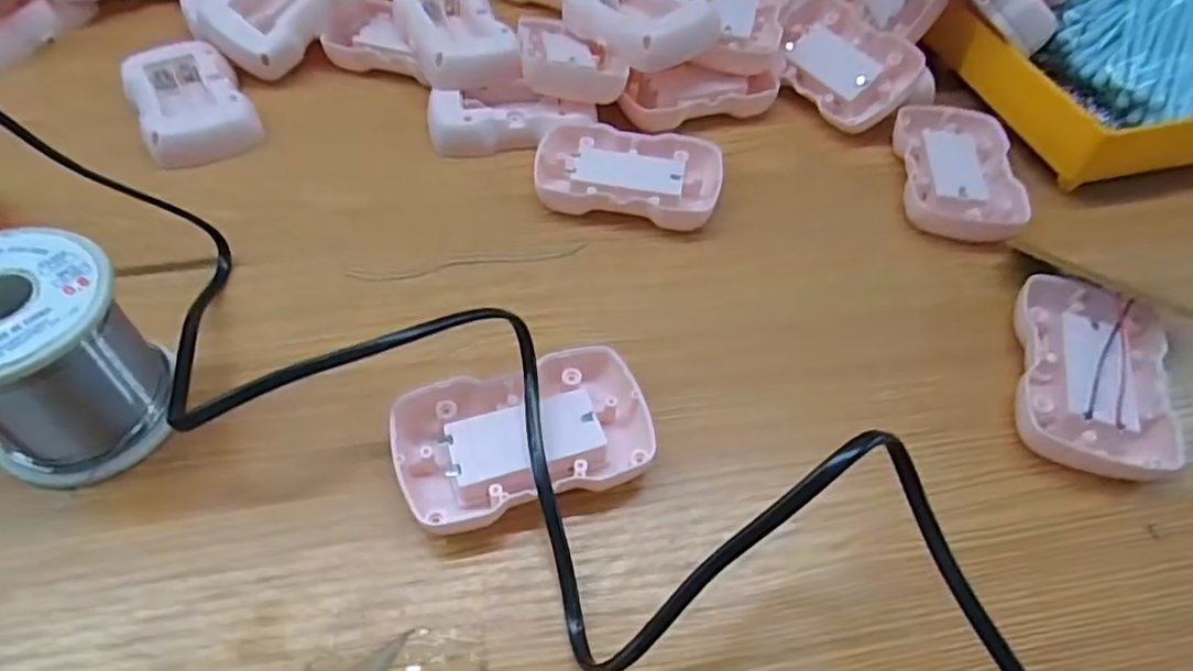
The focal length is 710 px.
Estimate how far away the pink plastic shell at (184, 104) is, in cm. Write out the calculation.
Endpoints: (170, 44), (214, 162)
Real size ≈ 6.5 cm
Apparent size = √((214 − 170)² + (162 − 44)²) = 126 px
Distance from the camera = focal length × real size ÷ apparent size = 710 × 6.5 ÷ 126 = 36.6 cm
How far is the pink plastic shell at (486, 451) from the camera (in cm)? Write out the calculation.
Endpoints: (395, 474), (644, 397)
Real size ≈ 9.3 cm
Apparent size = √((644 − 395)² + (474 − 397)²) = 261 px
Distance from the camera = focal length × real size ÷ apparent size = 710 × 9.3 ÷ 261 = 25.3 cm
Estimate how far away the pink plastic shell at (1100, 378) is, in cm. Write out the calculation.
Endpoints: (1100, 288), (1100, 475)
Real size ≈ 7.5 cm
Apparent size = 475 − 288 = 187 px
Distance from the camera = focal length × real size ÷ apparent size = 710 × 7.5 ÷ 187 = 28.5 cm
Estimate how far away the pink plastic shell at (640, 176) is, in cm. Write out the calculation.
Endpoints: (534, 159), (722, 188)
Real size ≈ 9.3 cm
Apparent size = √((722 − 534)² + (188 − 159)²) = 190 px
Distance from the camera = focal length × real size ÷ apparent size = 710 × 9.3 ÷ 190 = 34.8 cm
